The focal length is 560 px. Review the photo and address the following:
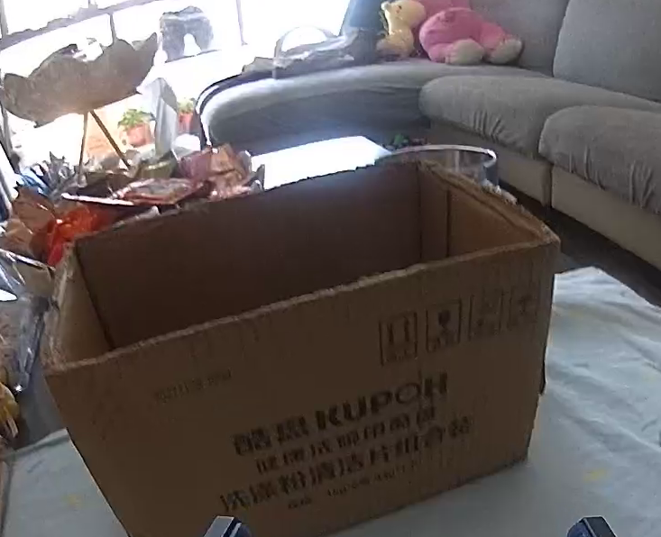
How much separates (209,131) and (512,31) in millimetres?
1348

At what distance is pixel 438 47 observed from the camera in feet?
7.359

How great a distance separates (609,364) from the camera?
0.380m

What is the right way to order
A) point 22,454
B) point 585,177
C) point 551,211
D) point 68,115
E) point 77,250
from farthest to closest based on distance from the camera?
point 551,211, point 585,177, point 68,115, point 22,454, point 77,250

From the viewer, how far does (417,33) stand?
2.398 metres

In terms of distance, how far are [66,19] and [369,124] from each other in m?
2.881

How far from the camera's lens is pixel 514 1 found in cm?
221.5

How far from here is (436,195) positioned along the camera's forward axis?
349mm

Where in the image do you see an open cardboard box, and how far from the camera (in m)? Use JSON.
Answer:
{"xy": [316, 347], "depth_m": 0.220}

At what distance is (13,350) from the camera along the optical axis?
484 mm

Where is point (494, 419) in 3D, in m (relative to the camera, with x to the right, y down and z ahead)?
(0.086, 0.078, 0.275)

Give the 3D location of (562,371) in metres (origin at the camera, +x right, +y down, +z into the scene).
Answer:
(0.168, 0.072, 0.373)

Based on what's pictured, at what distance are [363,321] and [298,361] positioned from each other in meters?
0.031

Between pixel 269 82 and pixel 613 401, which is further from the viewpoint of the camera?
pixel 269 82

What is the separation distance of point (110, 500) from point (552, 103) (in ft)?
4.674

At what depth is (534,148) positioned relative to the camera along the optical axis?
1.328 m

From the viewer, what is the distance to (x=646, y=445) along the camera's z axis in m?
0.298
